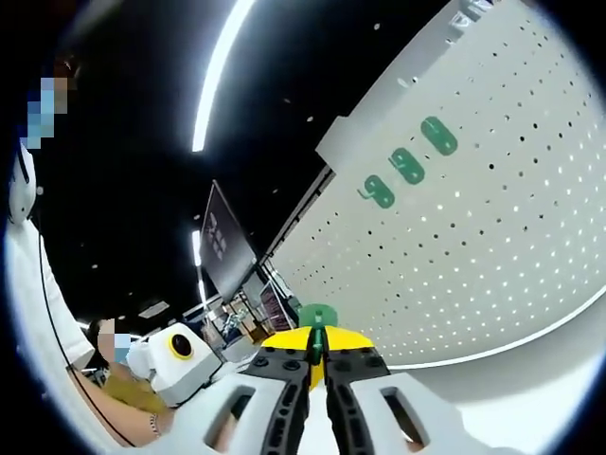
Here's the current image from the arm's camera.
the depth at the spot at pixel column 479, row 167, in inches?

5.7in.

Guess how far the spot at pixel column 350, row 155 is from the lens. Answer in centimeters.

279.9cm.

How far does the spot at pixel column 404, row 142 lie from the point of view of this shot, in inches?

7.5in.

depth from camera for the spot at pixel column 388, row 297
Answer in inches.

11.3in.

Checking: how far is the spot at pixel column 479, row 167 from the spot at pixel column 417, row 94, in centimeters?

10.1cm.

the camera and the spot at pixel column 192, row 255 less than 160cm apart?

No.

